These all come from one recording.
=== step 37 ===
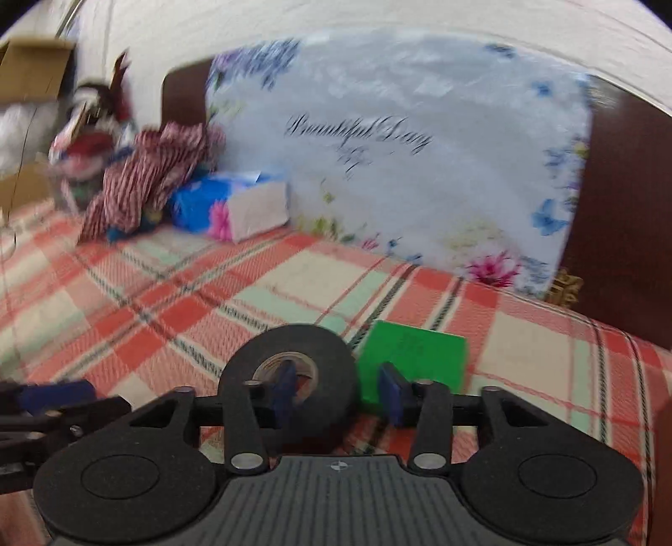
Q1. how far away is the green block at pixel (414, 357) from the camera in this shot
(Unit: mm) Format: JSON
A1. {"estimate_mm": 176}

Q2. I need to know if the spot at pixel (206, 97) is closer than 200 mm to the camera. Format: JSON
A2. {"estimate": false}

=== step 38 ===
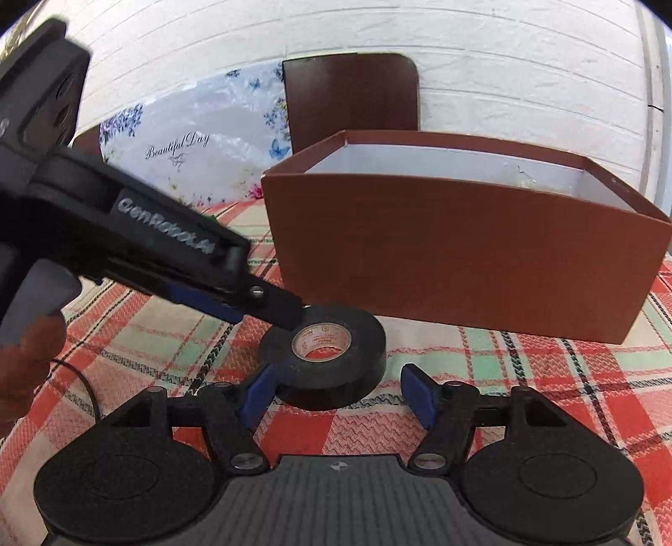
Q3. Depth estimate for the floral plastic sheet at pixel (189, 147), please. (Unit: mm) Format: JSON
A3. {"estimate_mm": 487}

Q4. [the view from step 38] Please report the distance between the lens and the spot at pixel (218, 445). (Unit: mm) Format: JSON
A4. {"estimate_mm": 60}

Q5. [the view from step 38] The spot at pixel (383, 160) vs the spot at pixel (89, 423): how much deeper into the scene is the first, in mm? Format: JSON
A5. {"estimate_mm": 181}

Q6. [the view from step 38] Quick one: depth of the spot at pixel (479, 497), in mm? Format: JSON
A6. {"estimate_mm": 44}

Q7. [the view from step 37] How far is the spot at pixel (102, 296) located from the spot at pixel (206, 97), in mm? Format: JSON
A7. {"estimate_mm": 321}

